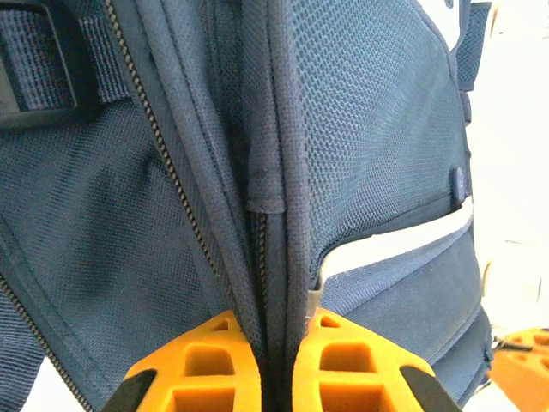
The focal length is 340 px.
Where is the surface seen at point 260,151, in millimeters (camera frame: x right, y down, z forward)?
(-2, -12, 72)

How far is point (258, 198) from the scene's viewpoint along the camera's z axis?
73 millimetres

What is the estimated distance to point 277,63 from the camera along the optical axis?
7.0cm

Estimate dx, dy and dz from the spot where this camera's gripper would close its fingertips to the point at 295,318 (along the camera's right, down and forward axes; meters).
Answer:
(0.003, -0.009, -0.017)

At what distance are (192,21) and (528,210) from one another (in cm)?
81.7

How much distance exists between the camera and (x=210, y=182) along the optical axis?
71mm

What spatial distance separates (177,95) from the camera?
0.068 metres

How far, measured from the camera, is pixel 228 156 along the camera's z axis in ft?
0.241

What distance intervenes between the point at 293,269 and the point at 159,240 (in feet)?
0.209

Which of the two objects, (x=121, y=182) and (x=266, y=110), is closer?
(x=266, y=110)

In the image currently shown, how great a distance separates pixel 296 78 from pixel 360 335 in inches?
2.26

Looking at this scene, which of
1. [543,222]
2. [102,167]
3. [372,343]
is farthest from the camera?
[543,222]

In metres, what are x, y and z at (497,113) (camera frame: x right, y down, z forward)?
(0.367, -0.149, 0.540)

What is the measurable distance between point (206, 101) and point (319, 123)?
2.9cm

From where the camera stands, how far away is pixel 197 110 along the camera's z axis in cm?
7.0

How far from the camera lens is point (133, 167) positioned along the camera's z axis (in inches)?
4.58

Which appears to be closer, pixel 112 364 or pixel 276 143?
pixel 276 143

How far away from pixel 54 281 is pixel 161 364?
78mm

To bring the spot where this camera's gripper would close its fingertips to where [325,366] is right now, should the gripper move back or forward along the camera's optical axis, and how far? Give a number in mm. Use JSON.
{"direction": "back", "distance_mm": 22}

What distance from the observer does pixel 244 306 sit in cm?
7.6

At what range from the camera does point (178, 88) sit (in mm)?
68

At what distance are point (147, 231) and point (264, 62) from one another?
0.076 meters

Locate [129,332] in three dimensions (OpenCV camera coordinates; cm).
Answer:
(-5.4, 4.8, 12.7)

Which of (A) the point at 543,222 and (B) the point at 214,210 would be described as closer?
(B) the point at 214,210

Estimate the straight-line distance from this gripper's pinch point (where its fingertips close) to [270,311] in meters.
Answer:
0.019

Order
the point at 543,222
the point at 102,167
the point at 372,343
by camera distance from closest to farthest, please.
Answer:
the point at 372,343
the point at 102,167
the point at 543,222

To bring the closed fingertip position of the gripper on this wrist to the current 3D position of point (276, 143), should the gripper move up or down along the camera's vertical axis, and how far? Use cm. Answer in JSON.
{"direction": "up", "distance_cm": 4.8}
